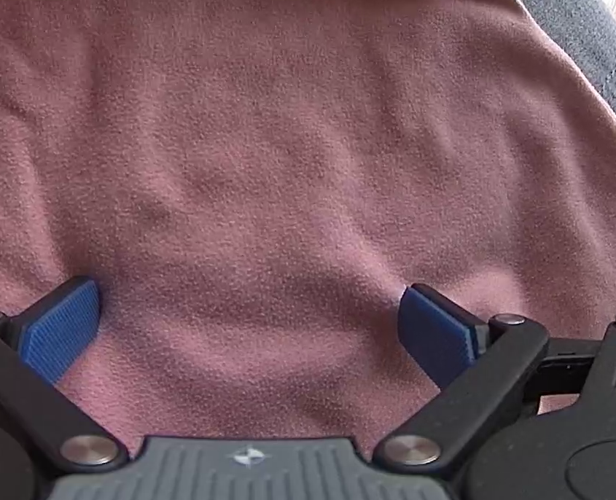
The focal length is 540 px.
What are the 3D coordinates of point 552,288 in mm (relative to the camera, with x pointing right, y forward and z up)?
(94, 195, -17)

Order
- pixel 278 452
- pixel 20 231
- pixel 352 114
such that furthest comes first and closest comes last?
pixel 352 114
pixel 20 231
pixel 278 452

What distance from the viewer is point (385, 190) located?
0.582ft

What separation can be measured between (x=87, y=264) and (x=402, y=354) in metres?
0.099

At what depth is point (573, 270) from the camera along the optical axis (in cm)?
19.6

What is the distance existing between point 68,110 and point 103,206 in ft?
0.104

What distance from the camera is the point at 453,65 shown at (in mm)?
190

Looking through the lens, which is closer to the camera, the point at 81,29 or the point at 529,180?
the point at 81,29

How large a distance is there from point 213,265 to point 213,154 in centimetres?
3.4

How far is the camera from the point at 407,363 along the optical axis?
169 mm

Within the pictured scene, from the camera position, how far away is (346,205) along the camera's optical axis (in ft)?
0.562

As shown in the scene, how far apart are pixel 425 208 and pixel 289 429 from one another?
8.4 centimetres

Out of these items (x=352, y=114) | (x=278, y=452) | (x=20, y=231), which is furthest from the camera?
(x=352, y=114)

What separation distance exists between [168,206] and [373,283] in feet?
0.218

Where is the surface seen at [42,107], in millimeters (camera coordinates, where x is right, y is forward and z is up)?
(-80, 146, 41)

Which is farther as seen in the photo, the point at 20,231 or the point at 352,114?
the point at 352,114

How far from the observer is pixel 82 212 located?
0.147m

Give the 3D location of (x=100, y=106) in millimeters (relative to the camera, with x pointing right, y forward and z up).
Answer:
(-62, 151, 42)

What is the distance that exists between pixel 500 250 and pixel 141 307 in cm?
12.5

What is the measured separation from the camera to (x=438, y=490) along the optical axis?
2.36 inches

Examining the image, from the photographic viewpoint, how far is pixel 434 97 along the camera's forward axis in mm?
186

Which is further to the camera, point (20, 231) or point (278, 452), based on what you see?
point (20, 231)

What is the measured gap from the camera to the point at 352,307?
166mm
